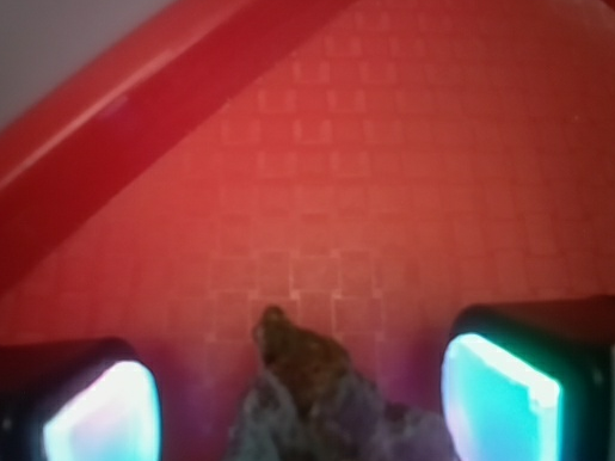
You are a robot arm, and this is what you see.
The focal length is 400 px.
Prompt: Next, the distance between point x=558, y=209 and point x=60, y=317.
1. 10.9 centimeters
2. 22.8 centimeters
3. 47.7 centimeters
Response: 1. 10.9 centimeters

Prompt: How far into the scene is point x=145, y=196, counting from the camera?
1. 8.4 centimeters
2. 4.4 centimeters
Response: 1. 8.4 centimeters

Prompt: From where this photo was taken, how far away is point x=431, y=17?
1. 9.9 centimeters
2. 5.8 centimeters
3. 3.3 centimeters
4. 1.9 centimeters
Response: 1. 9.9 centimeters

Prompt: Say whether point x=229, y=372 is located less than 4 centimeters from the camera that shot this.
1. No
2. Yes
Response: 1. No

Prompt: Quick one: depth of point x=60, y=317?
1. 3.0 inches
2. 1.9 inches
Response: 1. 3.0 inches

